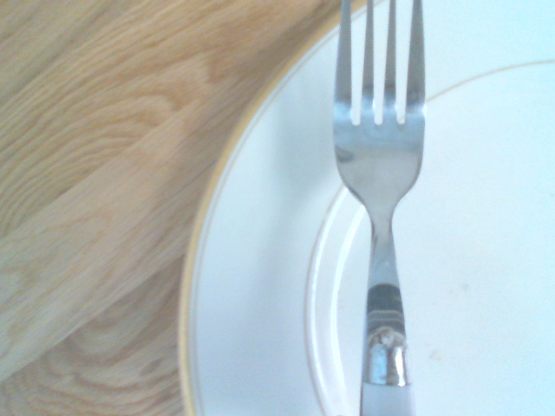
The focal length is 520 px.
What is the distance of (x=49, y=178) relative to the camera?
0.218m

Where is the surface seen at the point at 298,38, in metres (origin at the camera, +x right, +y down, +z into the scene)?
(0.008, -0.065, 0.207)

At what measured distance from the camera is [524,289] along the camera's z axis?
0.181 m

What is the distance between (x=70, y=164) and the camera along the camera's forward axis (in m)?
0.217

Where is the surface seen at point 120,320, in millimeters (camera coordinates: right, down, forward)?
(-62, 46, 209)

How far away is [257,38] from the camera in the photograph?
0.686 ft

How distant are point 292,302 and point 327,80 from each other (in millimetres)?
77

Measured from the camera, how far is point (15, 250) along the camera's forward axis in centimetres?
21.9

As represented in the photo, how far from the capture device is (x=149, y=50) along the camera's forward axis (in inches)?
8.47

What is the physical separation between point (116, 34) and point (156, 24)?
0.057 feet

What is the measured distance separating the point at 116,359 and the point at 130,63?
0.119m

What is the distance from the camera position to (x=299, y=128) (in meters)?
0.182

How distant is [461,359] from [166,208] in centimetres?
12.2

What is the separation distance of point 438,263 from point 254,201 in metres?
0.068

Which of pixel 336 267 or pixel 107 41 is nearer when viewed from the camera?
pixel 336 267

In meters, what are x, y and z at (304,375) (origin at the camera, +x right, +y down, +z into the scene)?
(0.009, 0.059, 0.180)

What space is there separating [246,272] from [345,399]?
0.181ft

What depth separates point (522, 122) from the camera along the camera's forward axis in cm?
18.3

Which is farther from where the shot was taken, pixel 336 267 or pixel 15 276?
pixel 15 276

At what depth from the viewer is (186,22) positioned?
214mm
